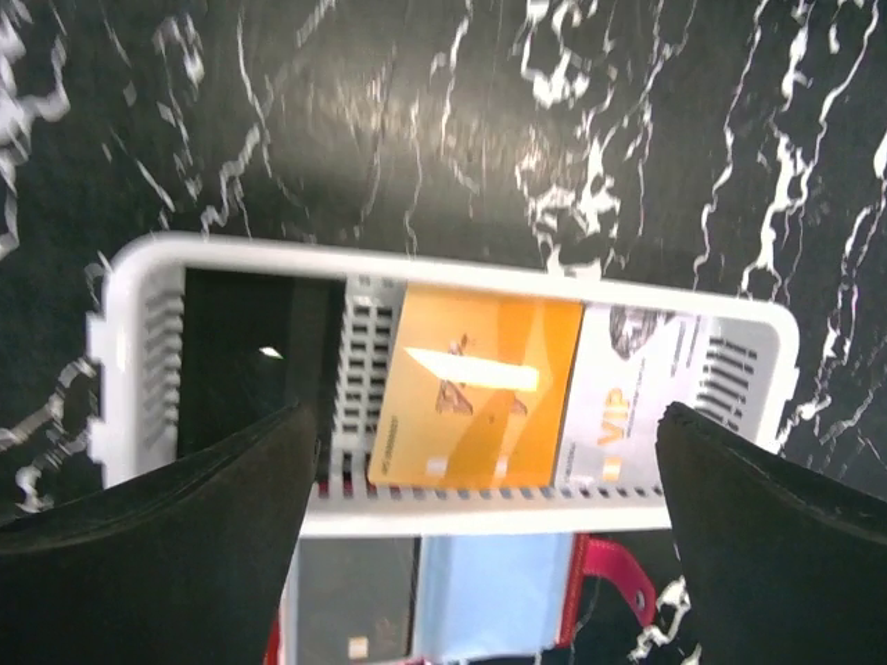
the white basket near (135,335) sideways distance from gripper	Left 11.4 cm
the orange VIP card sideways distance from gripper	Left 0.4 cm
